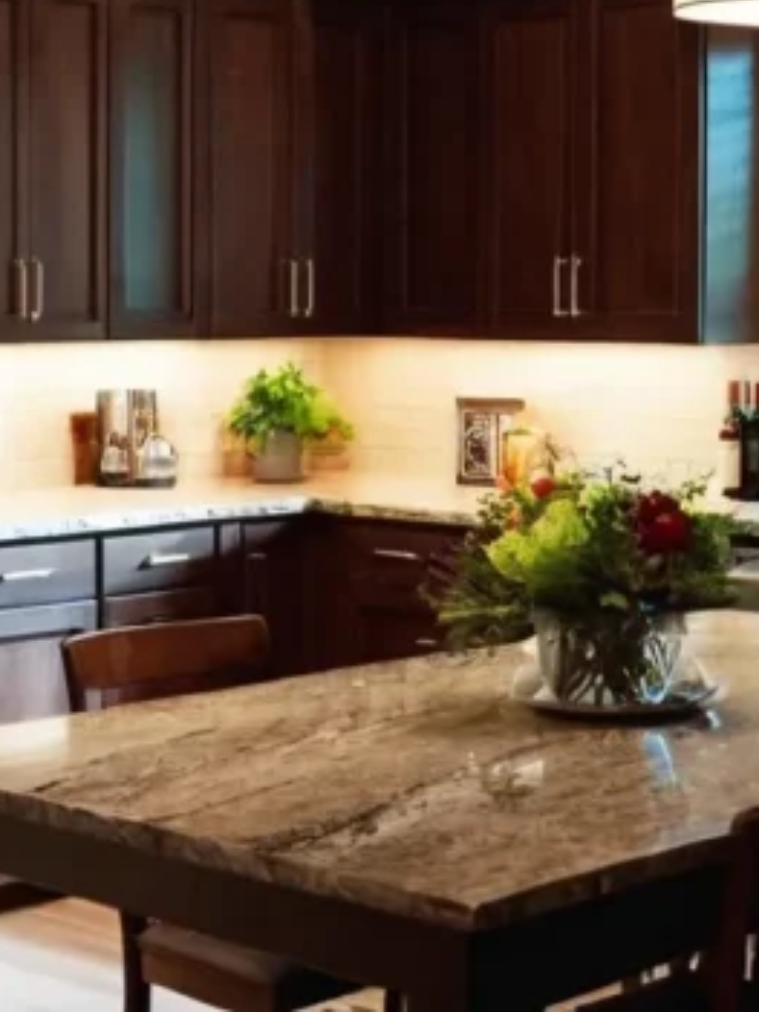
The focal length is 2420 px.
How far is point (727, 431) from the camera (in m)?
6.457
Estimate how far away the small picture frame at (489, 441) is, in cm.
705.9
